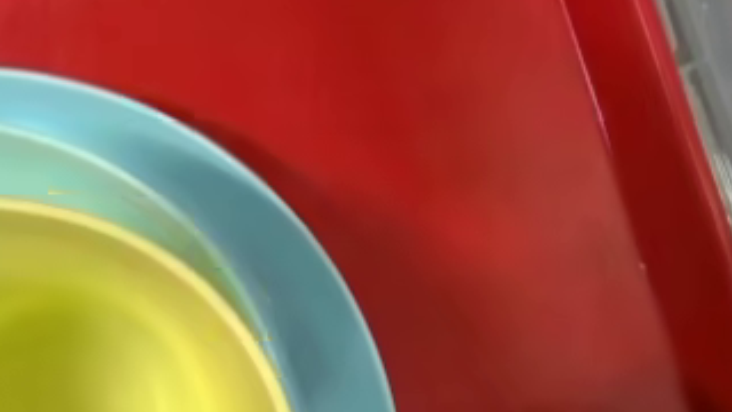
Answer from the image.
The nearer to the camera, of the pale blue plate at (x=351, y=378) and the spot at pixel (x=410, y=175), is the pale blue plate at (x=351, y=378).
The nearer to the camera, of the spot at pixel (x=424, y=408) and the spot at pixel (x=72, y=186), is the spot at pixel (x=72, y=186).
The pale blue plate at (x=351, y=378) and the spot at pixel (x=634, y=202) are 9.6 centimeters apart.
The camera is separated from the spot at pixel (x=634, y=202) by 20.7 centimeters.
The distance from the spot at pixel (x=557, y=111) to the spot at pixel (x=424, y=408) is 8.7 centimeters.
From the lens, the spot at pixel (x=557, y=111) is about 21.0 centimeters away.
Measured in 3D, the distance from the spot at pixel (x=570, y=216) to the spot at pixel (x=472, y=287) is 3.4 centimeters.
